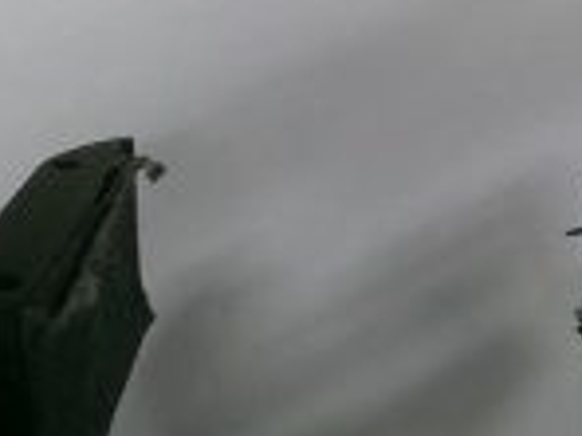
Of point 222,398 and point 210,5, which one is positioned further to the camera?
point 210,5

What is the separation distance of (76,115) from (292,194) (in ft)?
0.11

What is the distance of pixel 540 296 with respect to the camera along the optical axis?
12.1cm

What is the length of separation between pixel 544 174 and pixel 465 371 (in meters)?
0.03

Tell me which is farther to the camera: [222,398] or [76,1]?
[76,1]

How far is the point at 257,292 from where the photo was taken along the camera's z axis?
0.12 meters

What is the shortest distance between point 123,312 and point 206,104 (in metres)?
0.05

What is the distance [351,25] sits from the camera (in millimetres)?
136

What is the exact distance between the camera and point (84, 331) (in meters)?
0.08

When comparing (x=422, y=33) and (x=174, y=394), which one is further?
(x=422, y=33)

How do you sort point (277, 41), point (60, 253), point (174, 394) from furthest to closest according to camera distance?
point (277, 41)
point (174, 394)
point (60, 253)

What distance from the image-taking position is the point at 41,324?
0.226 feet

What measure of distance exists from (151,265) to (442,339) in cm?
4.1

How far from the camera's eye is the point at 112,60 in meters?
0.13

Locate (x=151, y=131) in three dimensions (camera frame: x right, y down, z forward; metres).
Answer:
(-0.021, -0.013, 0.127)

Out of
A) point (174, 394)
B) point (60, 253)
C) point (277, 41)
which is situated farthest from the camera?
point (277, 41)

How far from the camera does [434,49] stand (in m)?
0.14

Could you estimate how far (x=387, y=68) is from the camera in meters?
0.13

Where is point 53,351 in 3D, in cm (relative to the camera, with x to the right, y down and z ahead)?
(-1.9, 1.1, 7.1)

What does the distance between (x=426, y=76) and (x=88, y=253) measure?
0.07m

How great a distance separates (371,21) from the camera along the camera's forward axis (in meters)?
0.14

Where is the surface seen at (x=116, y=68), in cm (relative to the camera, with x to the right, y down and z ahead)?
(-2.7, -2.3, 13.0)

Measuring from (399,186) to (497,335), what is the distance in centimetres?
2.5
